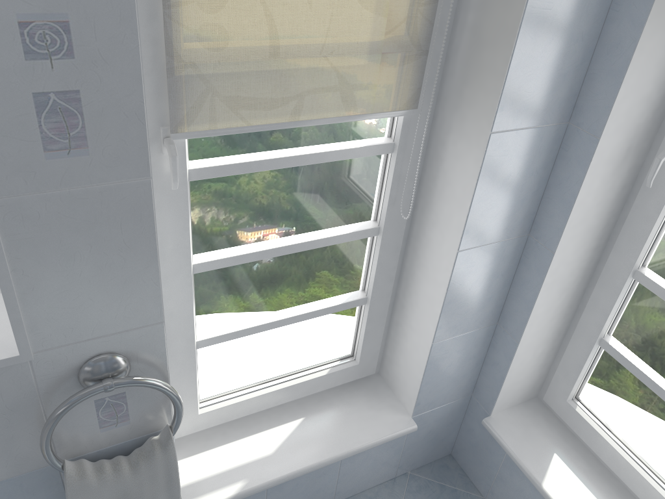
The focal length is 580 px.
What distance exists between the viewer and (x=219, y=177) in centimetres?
129

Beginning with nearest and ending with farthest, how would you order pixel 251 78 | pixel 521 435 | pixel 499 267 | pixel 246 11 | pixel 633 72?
1. pixel 246 11
2. pixel 251 78
3. pixel 633 72
4. pixel 499 267
5. pixel 521 435

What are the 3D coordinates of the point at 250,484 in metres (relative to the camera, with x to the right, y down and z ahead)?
(-0.23, 0.66, 1.63)

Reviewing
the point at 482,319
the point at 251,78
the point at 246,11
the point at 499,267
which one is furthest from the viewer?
the point at 482,319

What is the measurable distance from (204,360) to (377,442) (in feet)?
2.01

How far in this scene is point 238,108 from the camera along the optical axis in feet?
3.87

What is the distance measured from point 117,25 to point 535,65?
0.87 metres

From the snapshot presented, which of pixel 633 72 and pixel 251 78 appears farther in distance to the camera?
pixel 633 72

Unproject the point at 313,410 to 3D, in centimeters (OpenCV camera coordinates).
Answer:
(-6, 52, 187)

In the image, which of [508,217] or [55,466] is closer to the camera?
[55,466]

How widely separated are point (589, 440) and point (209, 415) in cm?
118

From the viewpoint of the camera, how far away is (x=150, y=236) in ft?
3.46

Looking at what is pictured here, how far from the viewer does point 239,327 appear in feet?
5.18

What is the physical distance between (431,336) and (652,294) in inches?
23.6

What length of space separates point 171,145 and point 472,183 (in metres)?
0.71

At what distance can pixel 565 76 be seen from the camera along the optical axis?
4.35 feet

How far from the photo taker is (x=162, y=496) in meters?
1.37

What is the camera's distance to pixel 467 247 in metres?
1.52

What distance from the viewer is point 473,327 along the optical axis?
1.75 metres

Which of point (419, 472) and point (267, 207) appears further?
point (419, 472)

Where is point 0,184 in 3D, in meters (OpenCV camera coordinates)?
(-0.51, -0.10, 0.88)

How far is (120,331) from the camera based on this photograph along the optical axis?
1.14 meters

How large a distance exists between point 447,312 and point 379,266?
234 mm
